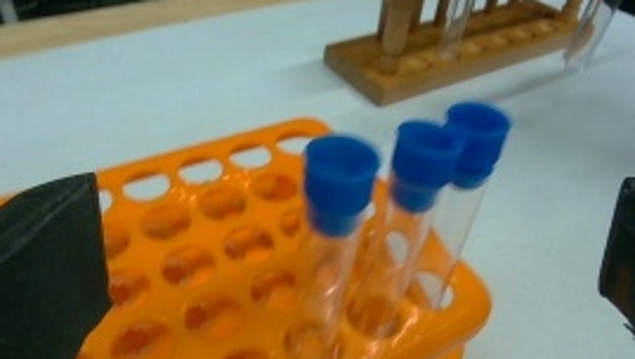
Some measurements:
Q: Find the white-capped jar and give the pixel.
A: I don't see the white-capped jar anywhere in the frame.
Q: Of the orange rack at (194, 305) and pixel (421, 213), which has the smaller depth?
A: Pixel (421, 213), I think.
Q: camera to pixel (190, 279) distance pls
A: The depth is 6.9 in.
Q: If I'm looking through this camera, how far away is pixel (447, 46)?
A: About 14.7 in.
